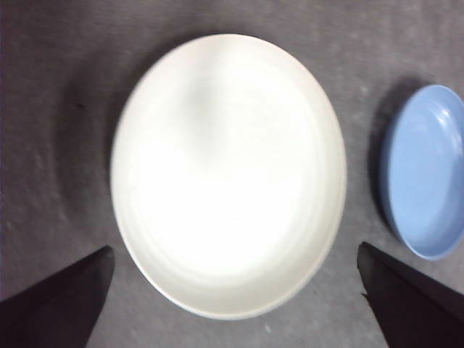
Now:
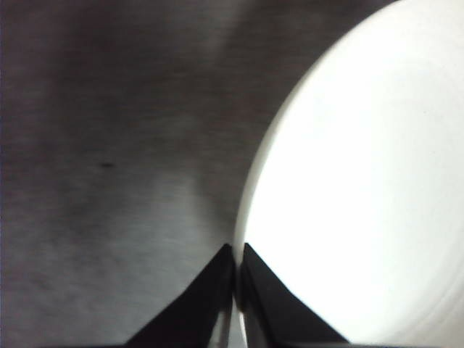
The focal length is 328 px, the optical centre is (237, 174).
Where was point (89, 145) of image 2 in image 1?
[72, 93]
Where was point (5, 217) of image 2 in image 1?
[11, 134]
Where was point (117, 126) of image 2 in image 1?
[91, 83]
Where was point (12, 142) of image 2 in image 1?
[22, 84]
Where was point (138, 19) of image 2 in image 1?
[108, 19]
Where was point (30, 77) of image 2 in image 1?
[38, 45]
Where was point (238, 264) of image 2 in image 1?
on the gripper
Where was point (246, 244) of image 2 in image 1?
moved
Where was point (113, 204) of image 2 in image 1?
[86, 138]
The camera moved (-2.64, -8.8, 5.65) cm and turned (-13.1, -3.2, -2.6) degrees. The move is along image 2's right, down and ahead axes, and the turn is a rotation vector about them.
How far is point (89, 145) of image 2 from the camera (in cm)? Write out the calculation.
Same point in image 1: (72, 93)
Lens distortion: small
Corrected for the turn = (72, 93) rotated by (13.1, 3.2, 2.6) degrees = (87, 3)
Shift in y = 3 − 145 = -142 px
Pixels from centre = 3 − 174 = -171 px
Depth = (focal length × move down − pixels from centre × move ahead) ÷ shift = (328 × (-8.8) − (-171) × 5.65) ÷ (-142) = (-2886.4 − (-966.15)) ÷ (-142) = -1920.25 ÷ (-142) = 13.5 cm
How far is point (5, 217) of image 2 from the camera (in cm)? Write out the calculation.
Same point in image 1: (11, 134)
Lens distortion: small
Corrected for the turn = (11, 134) rotated by (13.1, 3.2, 2.6) degrees = (29, 47)
Shift in y = 47 − 217 = -170 px
Pixels from centre = 47 − 174 = -127 px
Depth = (focal length × move down − pixels from centre × move ahead) ÷ shift = (328 × (-8.8) − (-127) × 5.65) ÷ (-170) = (-2886.4 − (-717.55)) ÷ (-170) = -2168.85 ÷ (-170) = 12.8 cm
